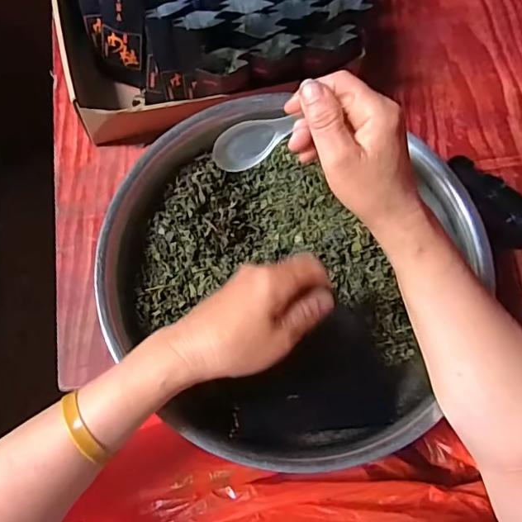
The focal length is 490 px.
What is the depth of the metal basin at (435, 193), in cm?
47.0
